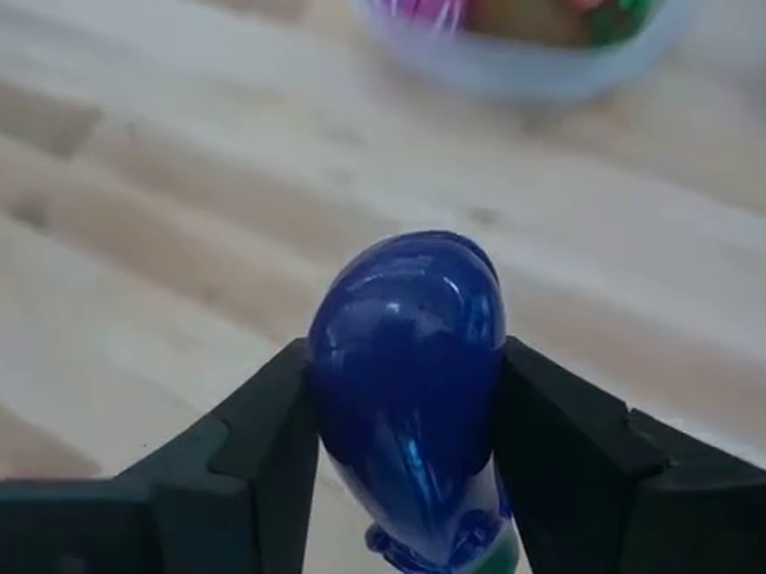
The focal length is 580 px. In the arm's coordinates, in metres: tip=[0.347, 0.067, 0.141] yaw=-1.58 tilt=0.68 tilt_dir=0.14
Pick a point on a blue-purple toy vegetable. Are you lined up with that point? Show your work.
Blue-purple toy vegetable: at (408, 336)
Spot straight below the gripper: (402, 357)
Offset right in the picture ≈ 0.002 m
Offset up in the picture ≈ 0.000 m
Picture right, in the arm's axes = (cos(yaw), sin(yaw)) = (cos(-1.58), sin(-1.58)) = (-0.009, -1.000)
Picture up, in the arm's axes = (-sin(yaw), cos(yaw)) = (1.000, -0.009)
Move = offset right × picture right + offset up × picture up = 0.002 × (-0.009, -1.000) + 0.000 × (1.000, -0.009) = (0.000, -0.002) m
Goal = tip + move = (0.347, 0.067) + (0.000, -0.002) = (0.347, 0.065) m
Distance to move = √(0.000² + (-0.002)²) = 0.002 m
Lined up (within 0.02 m)? 0.002 < 0.02, so yes
